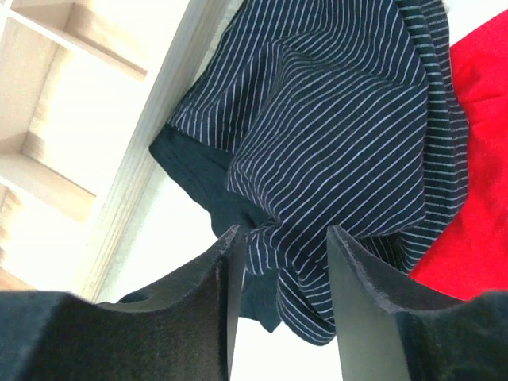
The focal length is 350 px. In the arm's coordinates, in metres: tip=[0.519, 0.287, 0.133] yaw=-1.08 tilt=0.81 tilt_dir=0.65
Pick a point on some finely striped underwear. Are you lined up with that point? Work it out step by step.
Finely striped underwear: at (336, 135)
Spot straight below the gripper: (297, 218)
Gap right in the image ≈ 0.019 m
Gap up in the image ≈ 0.044 m
Image right, in the arm's axes = (cos(yaw), sin(yaw)) = (cos(-1.08), sin(-1.08)) = (0.471, -0.882)
Image up, in the arm's axes = (-sin(yaw), cos(yaw)) = (0.882, 0.471)
Move = gap right × image right + gap up × image up = 0.019 × (0.471, -0.882) + 0.044 × (0.882, 0.471) = (0.048, 0.004) m
Goal = tip + move = (0.519, 0.287) + (0.048, 0.004) = (0.567, 0.291) m
Length of the move = √(0.048² + 0.004²) = 0.048 m
Lined up (within 0.02 m)? 0.048 ≥ 0.02, so no
